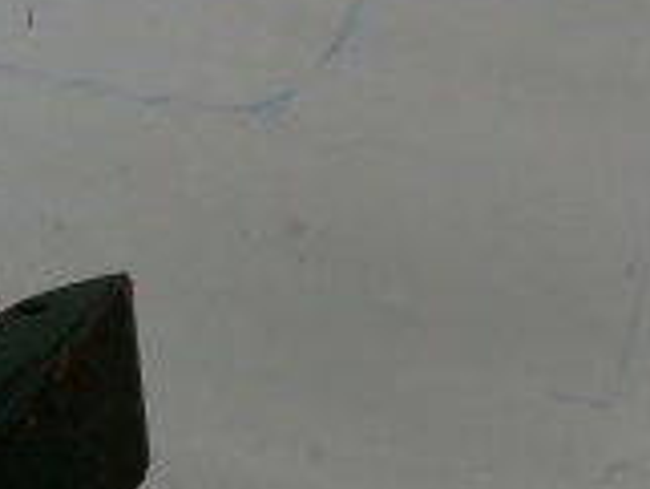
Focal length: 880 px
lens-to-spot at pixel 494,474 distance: 22.5 centimeters
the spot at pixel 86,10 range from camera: 21.9 centimeters
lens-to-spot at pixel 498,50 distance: 19.6 centimeters
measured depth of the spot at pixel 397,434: 22.9 centimeters
